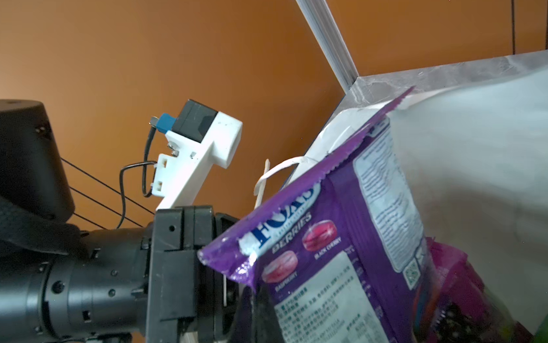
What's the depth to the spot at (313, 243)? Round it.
~10 cm
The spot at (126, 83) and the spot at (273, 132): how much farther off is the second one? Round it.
~21 cm
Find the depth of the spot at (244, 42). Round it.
~51 cm
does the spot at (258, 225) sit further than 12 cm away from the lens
no
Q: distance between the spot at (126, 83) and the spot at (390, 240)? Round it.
~49 cm
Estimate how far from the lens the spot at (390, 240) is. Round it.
~12 cm
